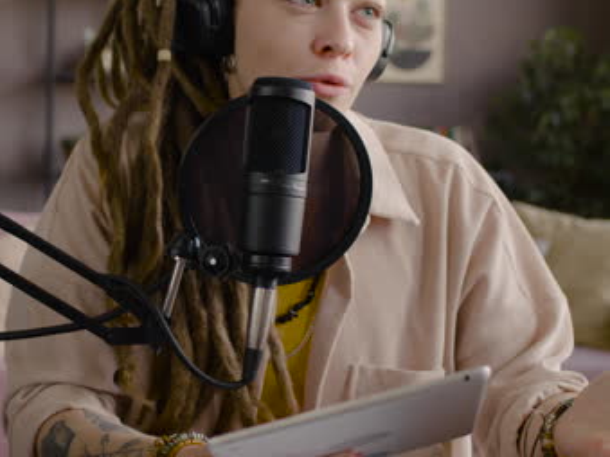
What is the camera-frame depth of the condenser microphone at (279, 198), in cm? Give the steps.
Opposite edges: (281, 77), (256, 351)
True span parallel to the image plane ~ 14.8 cm
Span in pixels = sqrt((281 - 256)**2 + (351 - 77)**2) = 275 px
Focal length ~ 1040 px
Depth = focal length * true span / span in pixels = 1040 * 14.8 / 275 = 56.0 cm
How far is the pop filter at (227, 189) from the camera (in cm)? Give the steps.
Opposite edges: (177, 190), (372, 189)
True span parallel to the image plane ~ 11.7 cm
Span in pixels = sqrt((372 - 177)**2 + (190 - 189)**2) = 195 px
Depth = focal length * true span / span in pixels = 1040 * 11.7 / 195 = 62.4 cm
